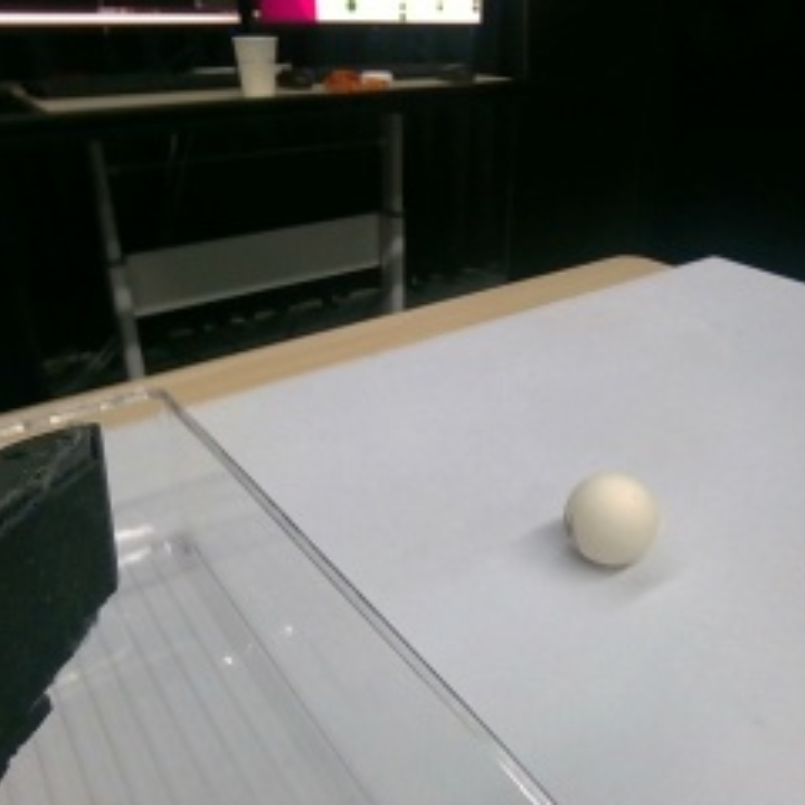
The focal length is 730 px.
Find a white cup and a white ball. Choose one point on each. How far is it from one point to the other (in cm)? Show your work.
White cup: at (256, 48), depth ≈ 126.5 cm
White ball: at (612, 511), depth ≈ 30.7 cm
Offset across the image ≈ 74.8 cm
Depth offset = 126.5 − 30.7 = 95.8 cm
Total distance = √(offset across the image² + depth offset²) = √(74.8² + 95.8²) = 121.5 cm
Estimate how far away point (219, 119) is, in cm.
114.0
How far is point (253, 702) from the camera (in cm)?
26.3
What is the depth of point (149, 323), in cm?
208.5
